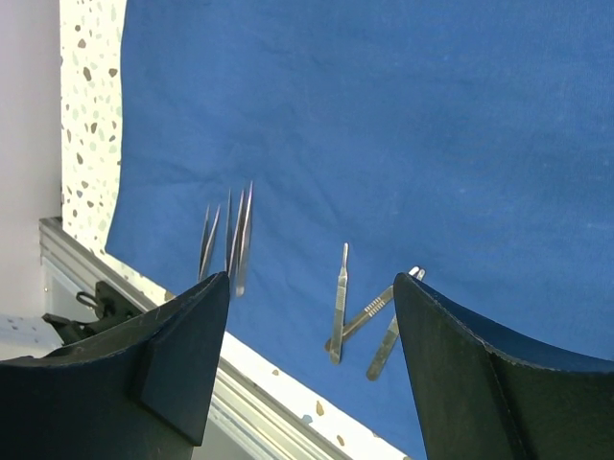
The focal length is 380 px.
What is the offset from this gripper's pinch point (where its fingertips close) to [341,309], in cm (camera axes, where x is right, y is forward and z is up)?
(2.6, 20.5, -5.1)

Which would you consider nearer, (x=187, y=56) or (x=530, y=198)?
(x=530, y=198)

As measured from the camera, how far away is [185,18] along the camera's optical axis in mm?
383

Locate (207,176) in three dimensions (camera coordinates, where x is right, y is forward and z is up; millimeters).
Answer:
(-117, 413, 65)

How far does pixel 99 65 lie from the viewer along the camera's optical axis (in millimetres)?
491

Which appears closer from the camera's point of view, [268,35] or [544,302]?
[544,302]

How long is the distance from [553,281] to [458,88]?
0.147 meters

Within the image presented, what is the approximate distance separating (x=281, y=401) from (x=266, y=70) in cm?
35.5

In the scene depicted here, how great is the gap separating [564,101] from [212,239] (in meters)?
0.346

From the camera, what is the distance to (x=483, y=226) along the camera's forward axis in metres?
0.271

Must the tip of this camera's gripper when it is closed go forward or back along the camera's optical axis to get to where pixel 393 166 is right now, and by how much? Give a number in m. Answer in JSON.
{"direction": "forward", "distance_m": 0.149}

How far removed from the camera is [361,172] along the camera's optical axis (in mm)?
314

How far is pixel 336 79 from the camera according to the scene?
30.9 centimetres

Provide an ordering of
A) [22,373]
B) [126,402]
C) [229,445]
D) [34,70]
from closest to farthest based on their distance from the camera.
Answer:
1. [22,373]
2. [126,402]
3. [229,445]
4. [34,70]

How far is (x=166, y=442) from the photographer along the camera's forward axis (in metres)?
0.086

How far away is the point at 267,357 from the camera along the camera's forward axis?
422mm

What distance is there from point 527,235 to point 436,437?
20.2 cm

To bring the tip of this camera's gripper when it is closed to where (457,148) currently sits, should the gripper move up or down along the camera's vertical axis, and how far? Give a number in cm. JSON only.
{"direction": "up", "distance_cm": 8.1}

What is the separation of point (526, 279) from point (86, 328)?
1.737 ft

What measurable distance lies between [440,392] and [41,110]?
2.385 feet

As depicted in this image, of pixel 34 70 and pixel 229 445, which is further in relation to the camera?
pixel 34 70

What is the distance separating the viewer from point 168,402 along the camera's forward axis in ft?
0.286

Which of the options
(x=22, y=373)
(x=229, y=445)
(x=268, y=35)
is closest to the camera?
(x=22, y=373)

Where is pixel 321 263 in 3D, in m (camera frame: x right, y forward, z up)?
(0.007, 0.355, -0.025)

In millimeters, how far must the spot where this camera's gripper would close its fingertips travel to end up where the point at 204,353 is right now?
50

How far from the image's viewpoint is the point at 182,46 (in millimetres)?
393

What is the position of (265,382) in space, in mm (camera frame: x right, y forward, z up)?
(-58, 444, -174)
